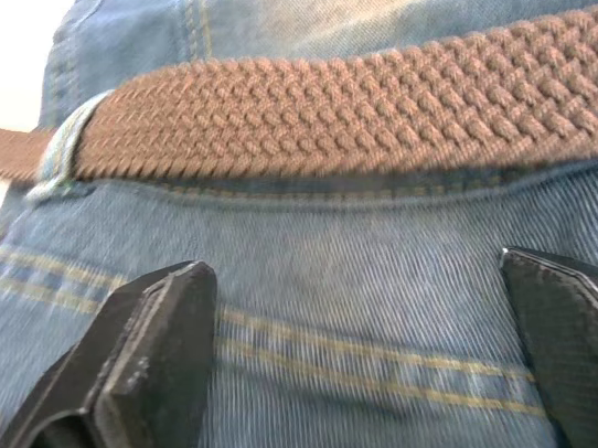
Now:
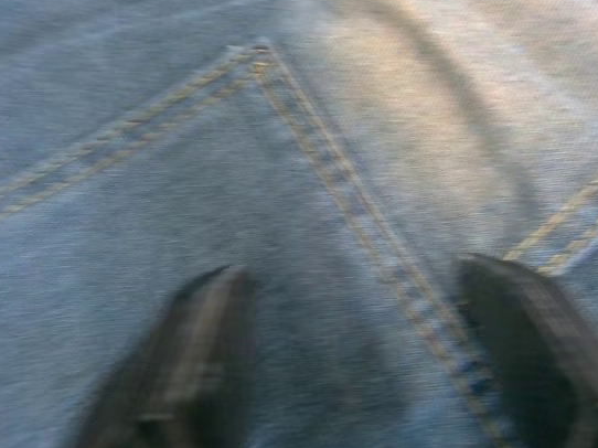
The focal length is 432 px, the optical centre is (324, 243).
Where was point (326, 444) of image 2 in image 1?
out of view
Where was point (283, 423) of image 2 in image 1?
out of view
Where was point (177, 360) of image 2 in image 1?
on the gripper
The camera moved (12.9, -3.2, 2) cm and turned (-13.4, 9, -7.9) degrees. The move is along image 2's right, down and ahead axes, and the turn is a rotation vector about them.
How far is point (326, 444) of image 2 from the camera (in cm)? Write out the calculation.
Same point in image 1: out of view, so can't triangulate
Depth by eye: about 8.9 cm
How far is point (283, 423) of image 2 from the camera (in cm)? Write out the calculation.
Same point in image 1: out of view, so can't triangulate
Depth by eye: about 9.2 cm
